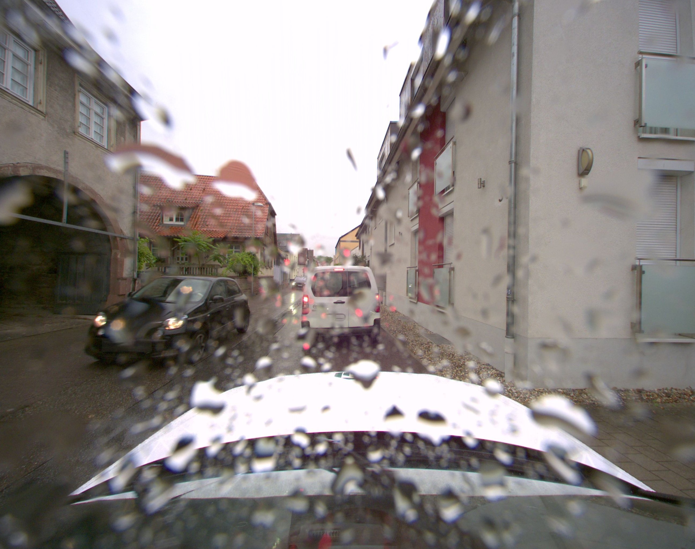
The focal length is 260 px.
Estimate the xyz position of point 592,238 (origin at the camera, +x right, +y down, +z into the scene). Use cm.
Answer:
(347, -49, 376)

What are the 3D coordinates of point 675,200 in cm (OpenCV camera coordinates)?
(492, -109, 396)

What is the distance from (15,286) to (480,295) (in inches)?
522

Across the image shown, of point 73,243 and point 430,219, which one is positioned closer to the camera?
point 430,219

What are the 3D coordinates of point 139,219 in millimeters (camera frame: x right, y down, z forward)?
(-7480, -1861, 9126)

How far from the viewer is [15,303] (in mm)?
8083

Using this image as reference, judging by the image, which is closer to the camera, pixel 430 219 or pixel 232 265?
pixel 430 219

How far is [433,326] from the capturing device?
7.10 m

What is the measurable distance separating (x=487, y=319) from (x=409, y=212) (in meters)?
5.87

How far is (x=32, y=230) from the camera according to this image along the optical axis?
26.8ft

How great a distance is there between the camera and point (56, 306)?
8193 mm

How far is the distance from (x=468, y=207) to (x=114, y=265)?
1042 centimetres

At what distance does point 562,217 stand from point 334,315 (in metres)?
4.22

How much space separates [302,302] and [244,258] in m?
12.8

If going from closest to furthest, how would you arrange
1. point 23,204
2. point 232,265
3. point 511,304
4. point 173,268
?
1. point 511,304
2. point 23,204
3. point 232,265
4. point 173,268

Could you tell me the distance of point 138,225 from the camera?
29.8ft

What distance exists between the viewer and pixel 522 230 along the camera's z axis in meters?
3.76

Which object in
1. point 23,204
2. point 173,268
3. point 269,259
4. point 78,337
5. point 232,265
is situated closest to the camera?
point 78,337

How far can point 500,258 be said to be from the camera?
428 centimetres

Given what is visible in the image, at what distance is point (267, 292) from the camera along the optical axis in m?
23.4

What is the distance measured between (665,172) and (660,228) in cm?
81

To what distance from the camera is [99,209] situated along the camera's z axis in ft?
25.0

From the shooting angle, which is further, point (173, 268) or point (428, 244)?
point (173, 268)
